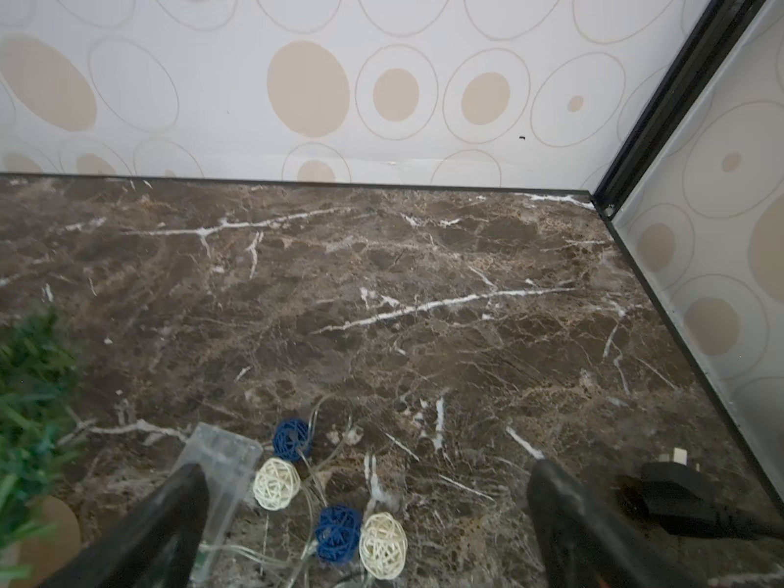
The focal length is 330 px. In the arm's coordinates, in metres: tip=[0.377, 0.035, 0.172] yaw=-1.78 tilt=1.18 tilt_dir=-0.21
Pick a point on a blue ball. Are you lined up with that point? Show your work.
Blue ball: at (340, 519)
Where the gripper would land if lowered vertically: (366, 545)
Error right in the image ≈ -0.017 m
Error up in the image ≈ 0.011 m
Image right, in the arm's axes = (cos(yaw), sin(yaw)) = (cos(-1.78), sin(-1.78)) = (-0.208, -0.978)
Image up, in the arm's axes = (-sin(yaw), cos(yaw)) = (0.978, -0.208)
Move = error right · image right + error up · image up = -0.017 · (-0.208, -0.978) + 0.011 · (0.978, -0.208) = (0.014, 0.014) m
Target = tip + move = (0.377, 0.035) + (0.014, 0.014) = (0.391, 0.049) m
Distance to move = √(0.014² + 0.014²) = 0.01980 m
Lined up (within 0.02 m)? 0.01980 < 0.02, so yes
